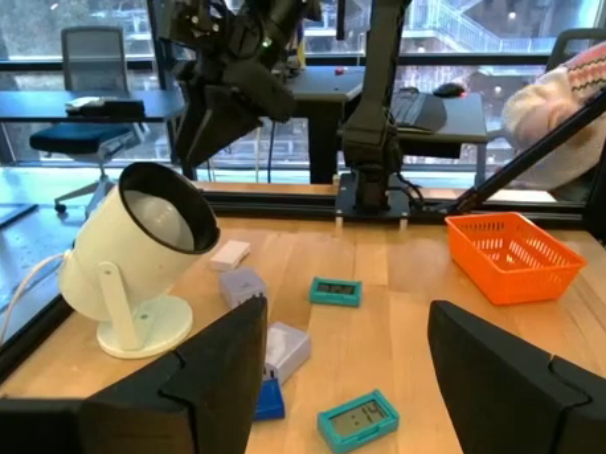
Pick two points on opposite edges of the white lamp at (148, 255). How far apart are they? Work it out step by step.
Actual size ~ 19.6 cm
Edge pixels: (99, 342), (190, 184)
Size in the image = sqrt((190 - 99)**2 + (342 - 184)**2) = 182 px
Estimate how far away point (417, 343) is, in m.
0.462
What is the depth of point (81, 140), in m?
2.444
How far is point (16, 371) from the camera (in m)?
0.433
